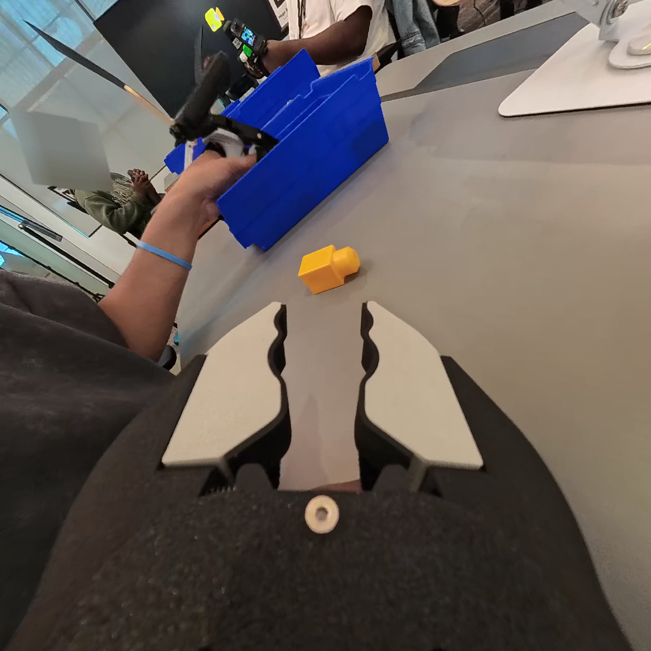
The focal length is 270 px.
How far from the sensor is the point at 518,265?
0.638 ft

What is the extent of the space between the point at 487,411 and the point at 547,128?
1.069 feet

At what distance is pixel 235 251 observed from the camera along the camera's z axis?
1.712 ft

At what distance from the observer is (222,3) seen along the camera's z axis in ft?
8.949

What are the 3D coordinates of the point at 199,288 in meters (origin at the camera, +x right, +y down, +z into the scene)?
(-0.235, -0.068, 0.507)

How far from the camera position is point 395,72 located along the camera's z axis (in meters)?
0.635

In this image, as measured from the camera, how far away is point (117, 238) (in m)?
4.196

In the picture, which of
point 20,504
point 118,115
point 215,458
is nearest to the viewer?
point 215,458

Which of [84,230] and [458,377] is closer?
[458,377]

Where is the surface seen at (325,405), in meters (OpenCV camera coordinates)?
(0.000, 0.063, 0.215)

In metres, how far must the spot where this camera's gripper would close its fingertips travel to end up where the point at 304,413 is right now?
0.114

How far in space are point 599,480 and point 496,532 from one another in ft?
0.370

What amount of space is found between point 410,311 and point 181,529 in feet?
0.671

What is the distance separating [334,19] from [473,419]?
1449 millimetres

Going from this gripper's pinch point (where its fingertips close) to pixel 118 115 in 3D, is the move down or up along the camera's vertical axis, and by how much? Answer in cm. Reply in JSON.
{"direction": "up", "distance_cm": 280.2}

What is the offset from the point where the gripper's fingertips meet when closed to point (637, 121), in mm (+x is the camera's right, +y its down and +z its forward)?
(240, -147, 66)

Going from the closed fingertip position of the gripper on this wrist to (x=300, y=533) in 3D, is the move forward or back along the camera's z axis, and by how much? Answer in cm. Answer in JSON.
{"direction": "back", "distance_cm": 9.7}

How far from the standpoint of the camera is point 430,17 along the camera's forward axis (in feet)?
3.319

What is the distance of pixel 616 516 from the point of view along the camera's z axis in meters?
0.110

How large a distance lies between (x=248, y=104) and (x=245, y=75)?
3.231 metres

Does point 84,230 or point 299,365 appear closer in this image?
point 299,365

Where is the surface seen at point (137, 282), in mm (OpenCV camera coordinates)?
(-243, -56, 353)

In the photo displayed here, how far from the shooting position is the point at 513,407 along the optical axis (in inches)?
5.86

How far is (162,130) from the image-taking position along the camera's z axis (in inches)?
150.97

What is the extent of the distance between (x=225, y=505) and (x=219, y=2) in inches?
170.11

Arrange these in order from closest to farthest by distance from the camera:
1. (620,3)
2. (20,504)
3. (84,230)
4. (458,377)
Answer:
(458,377) → (20,504) → (620,3) → (84,230)
